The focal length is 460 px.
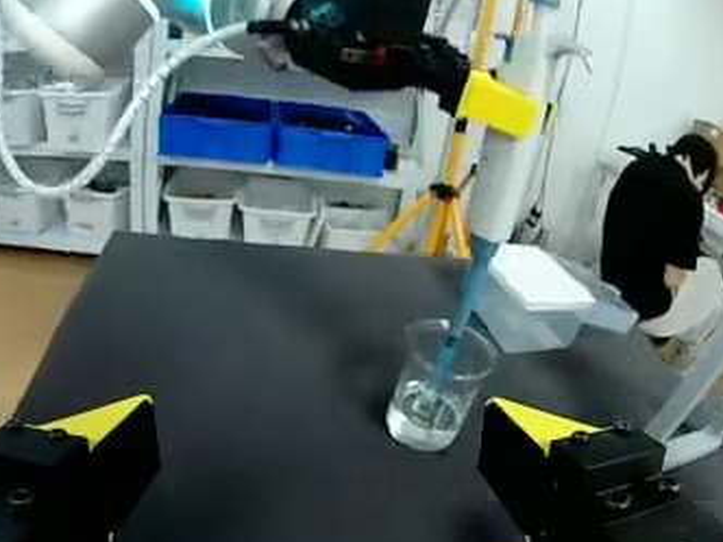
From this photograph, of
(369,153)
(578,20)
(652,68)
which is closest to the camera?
(369,153)

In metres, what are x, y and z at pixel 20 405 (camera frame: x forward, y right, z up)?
(0.261, -0.248, -0.105)

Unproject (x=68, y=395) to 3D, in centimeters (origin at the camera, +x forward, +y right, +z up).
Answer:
(28.7, -21.8, -9.8)

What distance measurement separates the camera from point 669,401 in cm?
30.1

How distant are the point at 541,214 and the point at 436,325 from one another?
2.376 metres

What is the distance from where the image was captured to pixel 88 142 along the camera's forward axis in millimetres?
1399

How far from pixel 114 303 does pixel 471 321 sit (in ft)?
1.251

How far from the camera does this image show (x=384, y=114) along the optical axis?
2.165 meters

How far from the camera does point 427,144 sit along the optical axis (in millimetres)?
2170

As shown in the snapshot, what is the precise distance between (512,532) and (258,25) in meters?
0.383

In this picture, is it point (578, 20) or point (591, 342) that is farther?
point (578, 20)

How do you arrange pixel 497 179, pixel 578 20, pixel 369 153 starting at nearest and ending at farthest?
1. pixel 497 179
2. pixel 369 153
3. pixel 578 20

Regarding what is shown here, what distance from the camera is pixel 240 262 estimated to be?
0.526 m

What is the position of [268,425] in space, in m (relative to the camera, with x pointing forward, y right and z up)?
(0.323, -0.067, -0.115)

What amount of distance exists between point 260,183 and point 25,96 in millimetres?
1055

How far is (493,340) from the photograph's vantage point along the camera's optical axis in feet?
1.573

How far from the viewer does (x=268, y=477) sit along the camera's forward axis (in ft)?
0.924

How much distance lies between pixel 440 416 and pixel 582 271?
0.405 m

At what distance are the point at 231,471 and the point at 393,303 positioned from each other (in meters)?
0.278

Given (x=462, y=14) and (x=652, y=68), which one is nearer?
(x=462, y=14)

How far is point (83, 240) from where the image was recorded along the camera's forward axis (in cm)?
166.9

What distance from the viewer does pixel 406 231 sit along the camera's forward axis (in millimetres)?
2144

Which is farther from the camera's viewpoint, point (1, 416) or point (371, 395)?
point (1, 416)
